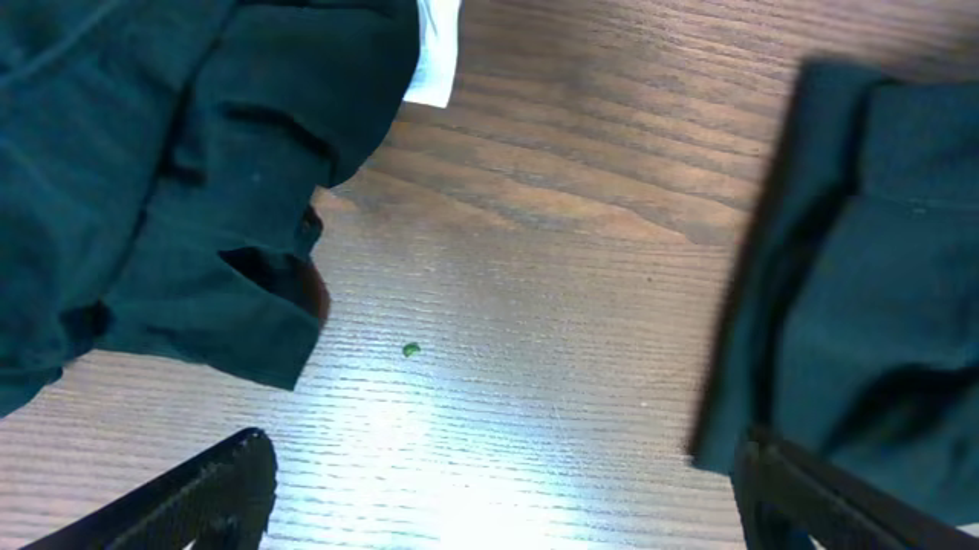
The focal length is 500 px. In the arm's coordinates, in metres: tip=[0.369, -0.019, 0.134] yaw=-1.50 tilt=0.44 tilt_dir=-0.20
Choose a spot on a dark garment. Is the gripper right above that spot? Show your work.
Dark garment: at (191, 107)
Spot straight below the gripper: (452, 335)
Offset right in the image ≈ -0.103 m
Offset up in the image ≈ 0.093 m
Image right, in the arm's axes = (cos(yaw), sin(yaw)) = (cos(-1.50), sin(-1.50)) = (0.071, -0.997)
Image up, in the arm's axes = (-sin(yaw), cos(yaw)) = (0.997, 0.071)
Move = offset right · image right + offset up · image up = -0.103 · (0.071, -0.997) + 0.093 · (0.997, 0.071) = (0.085, 0.109) m
Goal = tip + move = (0.369, -0.019) + (0.085, 0.109) = (0.454, 0.090) m
Length of the move = √(0.085² + 0.109²) = 0.138 m
Lined up (within 0.02 m)? 0.138 ≥ 0.02, so no
